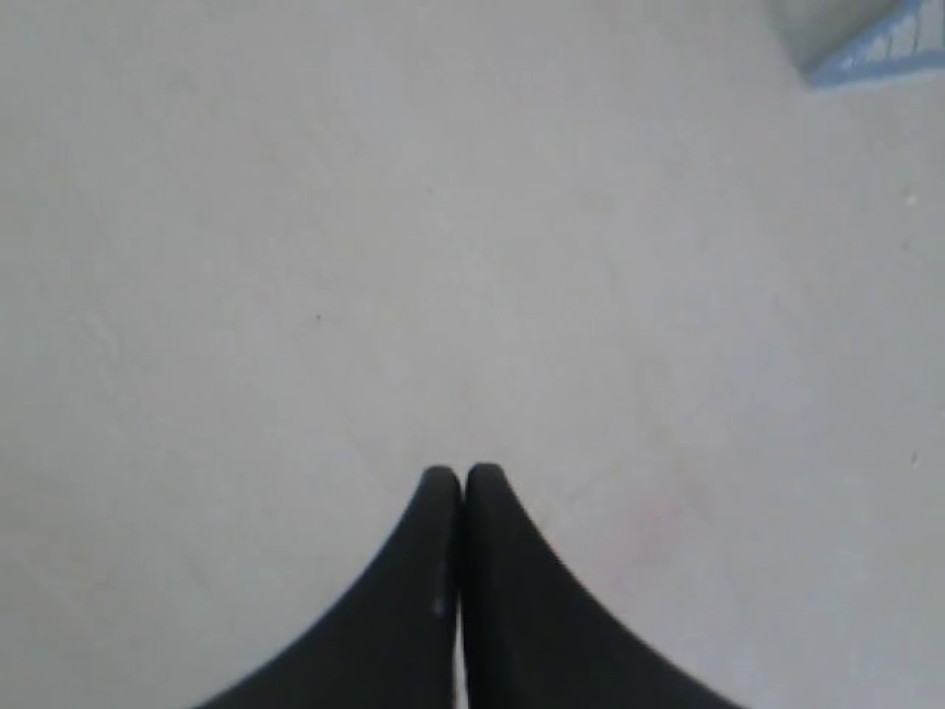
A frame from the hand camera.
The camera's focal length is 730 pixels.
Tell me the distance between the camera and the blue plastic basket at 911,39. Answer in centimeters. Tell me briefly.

About 30.1 centimeters.

